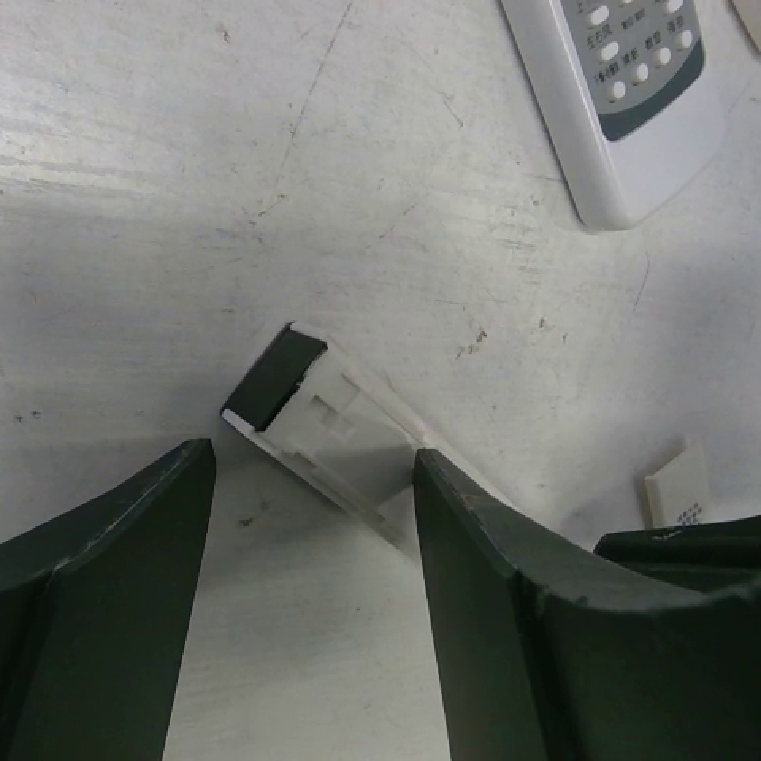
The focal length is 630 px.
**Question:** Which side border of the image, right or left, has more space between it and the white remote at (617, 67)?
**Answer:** left

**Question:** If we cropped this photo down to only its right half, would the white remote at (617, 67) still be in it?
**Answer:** yes

